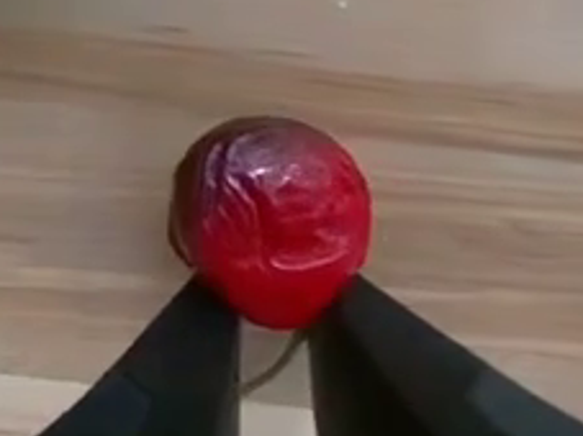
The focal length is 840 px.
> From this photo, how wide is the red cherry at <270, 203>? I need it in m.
0.024 meters
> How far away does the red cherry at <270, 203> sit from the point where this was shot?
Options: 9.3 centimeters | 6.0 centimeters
9.3 centimeters
